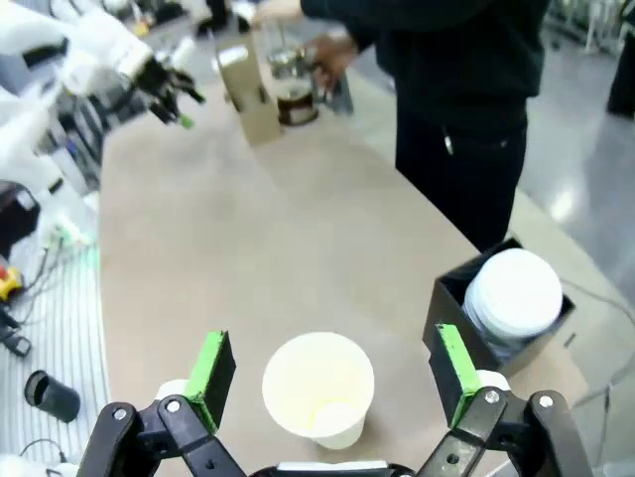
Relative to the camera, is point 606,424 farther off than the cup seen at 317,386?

yes

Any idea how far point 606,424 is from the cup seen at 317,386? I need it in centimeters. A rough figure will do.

139

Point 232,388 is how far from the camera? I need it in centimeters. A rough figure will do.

44

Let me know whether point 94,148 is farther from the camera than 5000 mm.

no

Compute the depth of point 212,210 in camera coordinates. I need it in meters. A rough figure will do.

0.67

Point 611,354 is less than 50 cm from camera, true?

no

